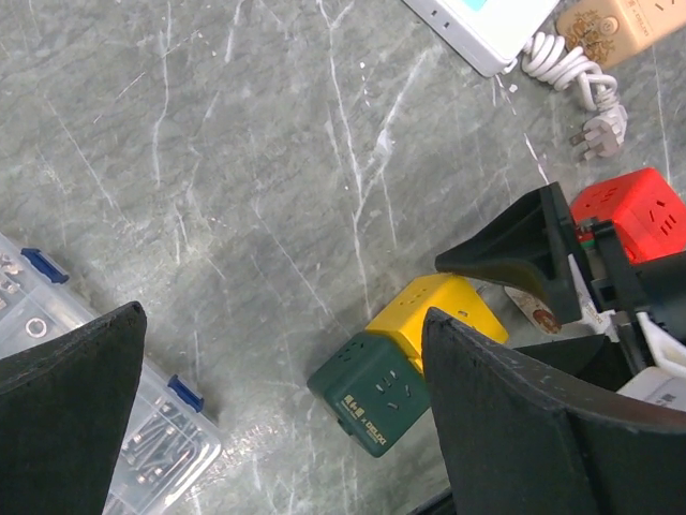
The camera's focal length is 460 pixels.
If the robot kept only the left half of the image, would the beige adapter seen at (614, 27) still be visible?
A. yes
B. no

B

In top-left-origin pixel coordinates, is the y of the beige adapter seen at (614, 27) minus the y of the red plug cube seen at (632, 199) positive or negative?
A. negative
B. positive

A

